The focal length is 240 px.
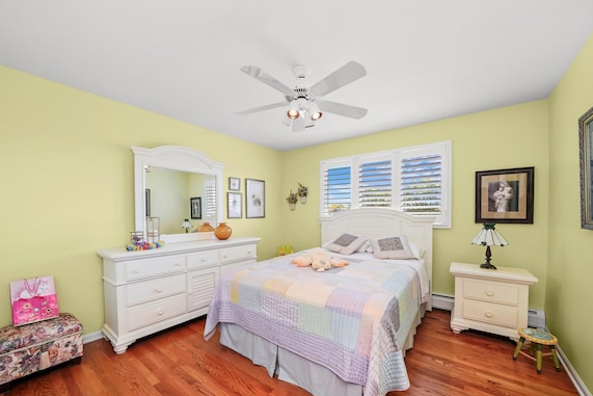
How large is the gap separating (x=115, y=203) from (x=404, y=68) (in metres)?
3.25

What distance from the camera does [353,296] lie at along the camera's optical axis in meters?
1.73

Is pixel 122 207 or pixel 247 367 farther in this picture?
pixel 122 207

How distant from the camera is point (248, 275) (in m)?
2.27

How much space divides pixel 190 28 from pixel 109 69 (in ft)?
3.38

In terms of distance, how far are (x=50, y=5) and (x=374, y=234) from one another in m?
3.83

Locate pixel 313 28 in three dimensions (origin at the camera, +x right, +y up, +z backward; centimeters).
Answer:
(11, 113, -166)

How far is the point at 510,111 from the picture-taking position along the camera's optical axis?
289 cm

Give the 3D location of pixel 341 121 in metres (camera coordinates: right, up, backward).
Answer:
(0.61, 1.05, -3.36)

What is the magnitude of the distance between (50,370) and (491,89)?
4.86 m

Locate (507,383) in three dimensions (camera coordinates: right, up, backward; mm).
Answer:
(1638, -1440, -1840)

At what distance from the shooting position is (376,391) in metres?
1.41

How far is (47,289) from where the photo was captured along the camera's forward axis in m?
2.19

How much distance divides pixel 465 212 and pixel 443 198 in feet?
1.02

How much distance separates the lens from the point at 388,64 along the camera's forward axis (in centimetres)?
208

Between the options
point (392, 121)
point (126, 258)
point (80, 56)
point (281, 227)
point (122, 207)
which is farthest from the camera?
point (281, 227)

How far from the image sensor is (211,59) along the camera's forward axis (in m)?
2.02

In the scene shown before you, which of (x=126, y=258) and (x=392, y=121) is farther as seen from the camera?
(x=392, y=121)

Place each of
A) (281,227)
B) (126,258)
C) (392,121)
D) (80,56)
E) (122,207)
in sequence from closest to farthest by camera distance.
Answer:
(80,56) < (126,258) < (122,207) < (392,121) < (281,227)

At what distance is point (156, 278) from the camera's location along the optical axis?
2.59m

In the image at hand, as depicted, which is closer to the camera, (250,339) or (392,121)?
(250,339)

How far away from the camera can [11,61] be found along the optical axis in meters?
2.05

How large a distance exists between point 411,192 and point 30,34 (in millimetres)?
4118
